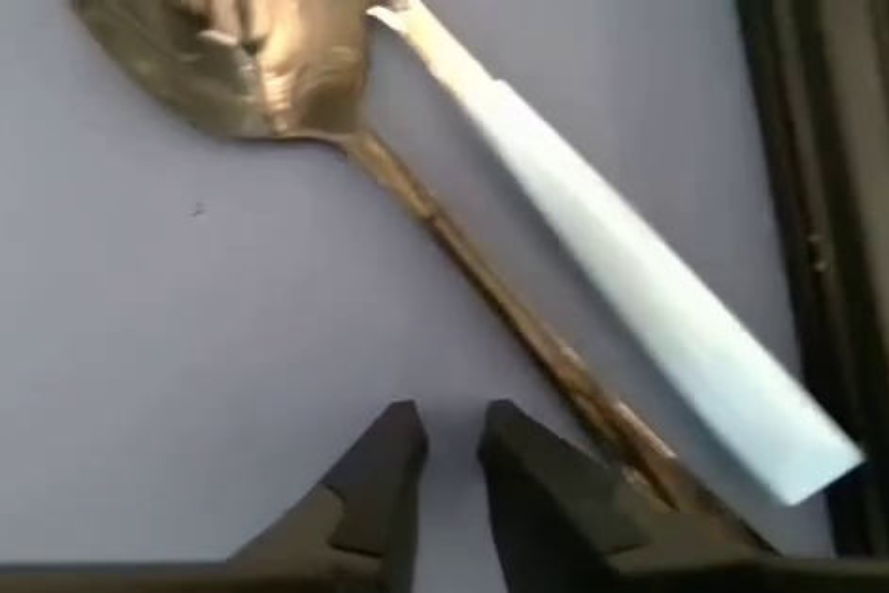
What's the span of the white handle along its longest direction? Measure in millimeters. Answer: 82 mm
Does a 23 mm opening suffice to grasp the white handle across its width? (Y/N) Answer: Y
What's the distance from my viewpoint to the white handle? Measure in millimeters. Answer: 94 mm
